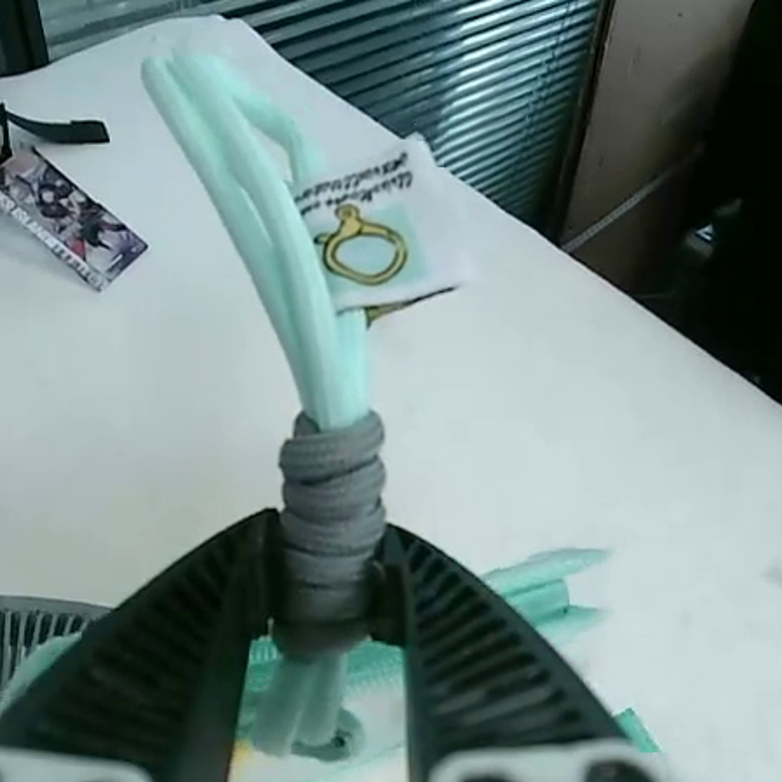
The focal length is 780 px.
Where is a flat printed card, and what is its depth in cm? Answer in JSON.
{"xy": [56, 209], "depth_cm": 46.6}
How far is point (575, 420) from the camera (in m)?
0.445
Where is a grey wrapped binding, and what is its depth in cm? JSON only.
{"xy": [330, 479], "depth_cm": 12.3}
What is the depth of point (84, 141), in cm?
54.0
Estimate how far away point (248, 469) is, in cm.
40.6
